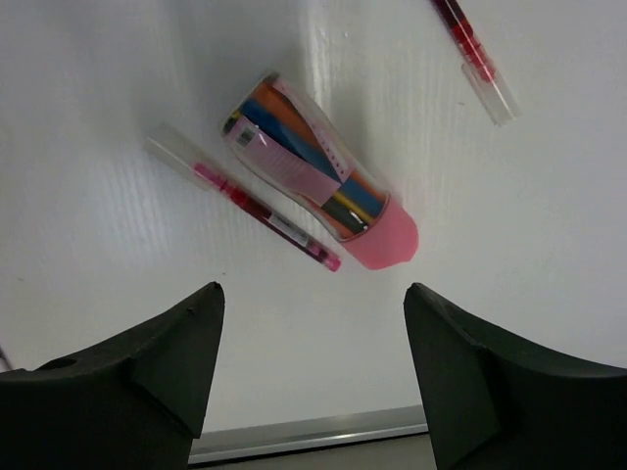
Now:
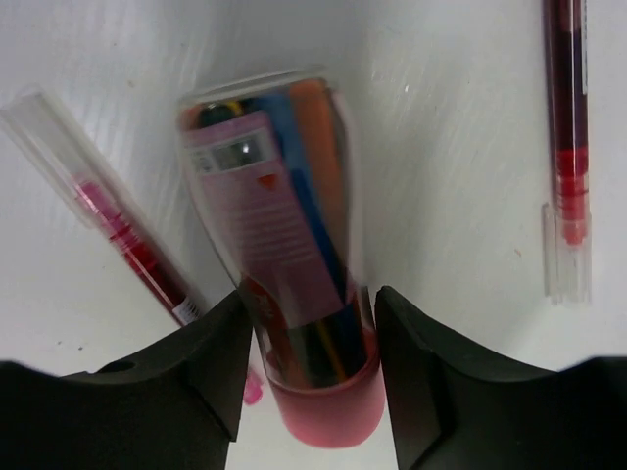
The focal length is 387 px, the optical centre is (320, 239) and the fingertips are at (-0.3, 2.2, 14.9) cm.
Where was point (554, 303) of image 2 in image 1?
[500, 125]
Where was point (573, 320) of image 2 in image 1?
[519, 132]
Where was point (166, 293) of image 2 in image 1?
[258, 213]
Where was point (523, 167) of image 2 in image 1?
[436, 49]
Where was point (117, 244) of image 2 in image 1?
[223, 193]
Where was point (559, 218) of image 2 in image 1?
[474, 69]
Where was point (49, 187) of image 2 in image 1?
[179, 175]
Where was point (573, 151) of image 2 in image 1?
[459, 24]
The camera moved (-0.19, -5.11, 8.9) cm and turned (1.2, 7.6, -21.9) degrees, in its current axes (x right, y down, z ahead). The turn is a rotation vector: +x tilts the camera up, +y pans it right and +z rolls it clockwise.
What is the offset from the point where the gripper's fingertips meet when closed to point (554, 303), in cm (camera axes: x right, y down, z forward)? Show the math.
Same point in image 1: (500, 125)
Lens distortion: small
Without the rotation = (500, 125) rotated by (-1.2, -7.6, 21.9) degrees = (467, 201)
Parallax in y = 201 − 303 = -102 px
Pixels from centre = 201 − 239 = -38 px
Depth = (focal length × move down − pixels from centre × move ahead) ÷ parallax = (387 × (-5.11) − (-38) × 8.9) ÷ (-102) = (-1977.57 − (-338.2)) ÷ (-102) = -1639.37 ÷ (-102) = 16.1 cm
Right of the camera ≈ 9.9 cm
Down from the camera ≈ 2.7 cm
From the fingertips = (right, down, depth) − fingertips = (9.9, 2.7, 16.1) − (-0.3, 2.2, 14.9) = (10.2, 0.5, 1.2) cm
If I closed now, would that point be between the fingertips? no
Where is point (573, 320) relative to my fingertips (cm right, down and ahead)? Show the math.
Same point in image 1: (519, 132)
Lens distortion: small
Without the rotation = (519, 132) rotated by (-1.2, -7.6, 21.9) degrees = (480, 214)
Parallax in y = 214 − 320 = -106 px
Pixels from centre = 214 − 239 = -25 px
Depth = (focal length × move down − pixels from centre × move ahead) ÷ parallax = (387 × (-5.11) − (-25) × 8.9) ÷ (-106) = (-1977.57 − (-222.5)) ÷ (-106) = -1755.07 ÷ (-106) = 16.6 cm
Right of the camera ≈ 11.0 cm
Down from the camera ≈ 3.5 cm
From the fingertips = (right, down, depth) − fingertips = (11.0, 3.5, 16.6) − (-0.3, 2.2, 14.9) = (11.3, 1.3, 1.7) cm
If I closed now, would that point be between the fingertips? no
